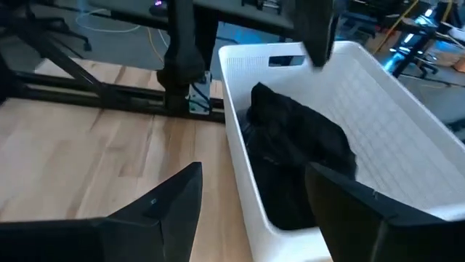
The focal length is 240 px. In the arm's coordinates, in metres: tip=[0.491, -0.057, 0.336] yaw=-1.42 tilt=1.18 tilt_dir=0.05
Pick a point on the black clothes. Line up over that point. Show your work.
Black clothes: pixel (298, 145)
Going straight down, the gripper lands: below the picture
Error right in the picture ≈ 0.133 m
Error up in the picture ≈ 0.197 m
Picture right, in the arm's axes = (cos(yaw), sin(yaw)) = (cos(-1.42), sin(-1.42)) = (0.150, -0.989)
Picture up, in the arm's axes = (-sin(yaw), cos(yaw)) = (0.989, 0.150)
Move = error right · picture right + error up · picture up = 0.133 · (0.150, -0.989) + 0.197 · (0.989, 0.150) = (0.215, -0.102) m
Goal = tip + move = (0.491, -0.057) + (0.215, -0.102) = (0.706, -0.159) m
Distance to move = √(0.215² + (-0.102)²) = 0.238 m
Lined up to begin with (within 0.02 m)? 0.238 ≥ 0.02, so no
